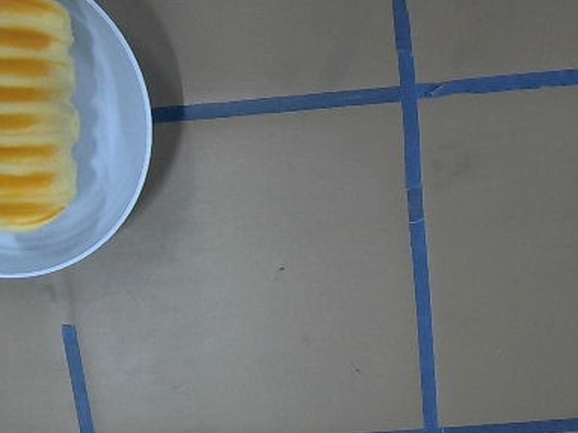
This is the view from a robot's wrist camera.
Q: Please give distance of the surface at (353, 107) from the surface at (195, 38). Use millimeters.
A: 109 mm
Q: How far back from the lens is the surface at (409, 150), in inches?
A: 17.8 in
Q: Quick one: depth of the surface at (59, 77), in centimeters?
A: 44.2 cm
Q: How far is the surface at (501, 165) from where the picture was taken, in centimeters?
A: 44.6 cm
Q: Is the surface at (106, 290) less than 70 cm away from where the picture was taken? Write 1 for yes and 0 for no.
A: 1
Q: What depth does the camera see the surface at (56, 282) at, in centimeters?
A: 50.1 cm
